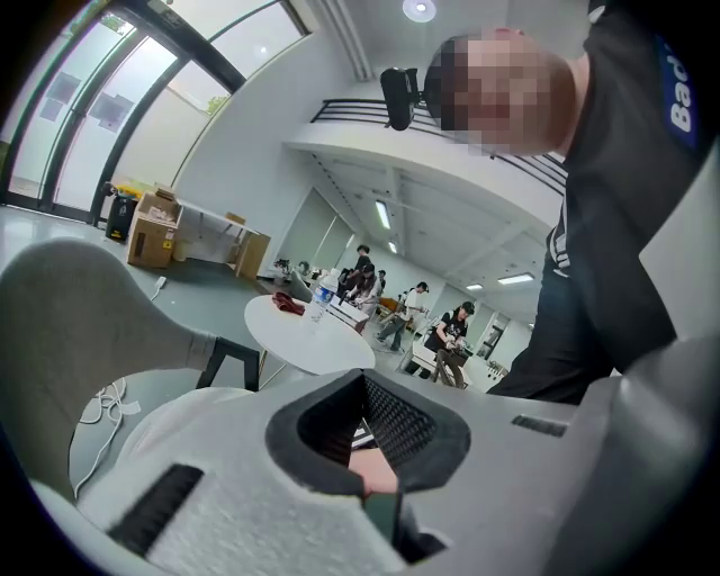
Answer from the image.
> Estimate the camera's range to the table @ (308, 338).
Approximately 499 millimetres.
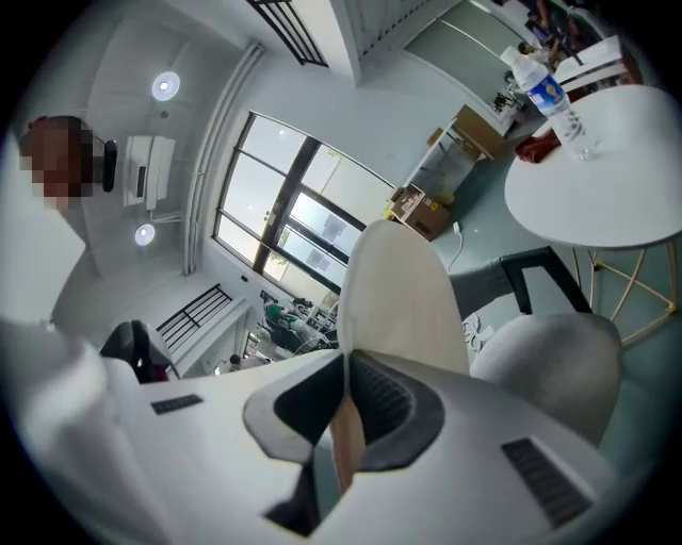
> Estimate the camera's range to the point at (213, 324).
Approximately 3143 millimetres.
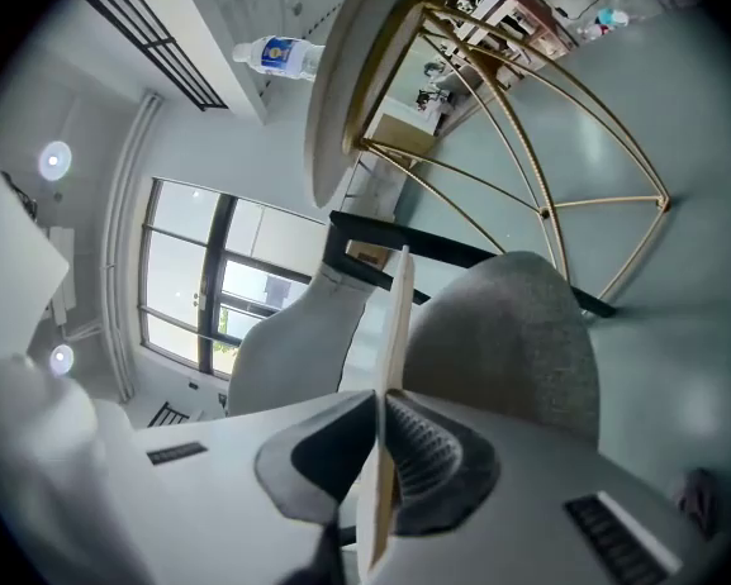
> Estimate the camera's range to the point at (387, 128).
Approximately 2420 millimetres.
